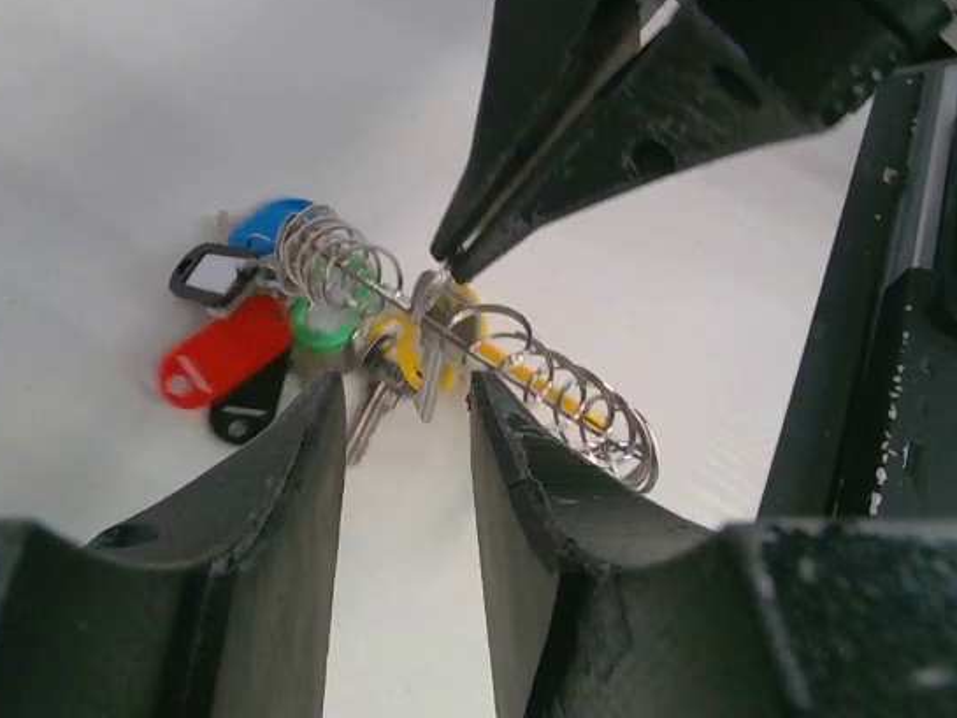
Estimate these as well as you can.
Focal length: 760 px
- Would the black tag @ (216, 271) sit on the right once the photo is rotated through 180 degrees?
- yes
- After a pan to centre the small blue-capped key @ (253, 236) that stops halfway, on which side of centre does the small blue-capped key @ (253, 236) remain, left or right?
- left
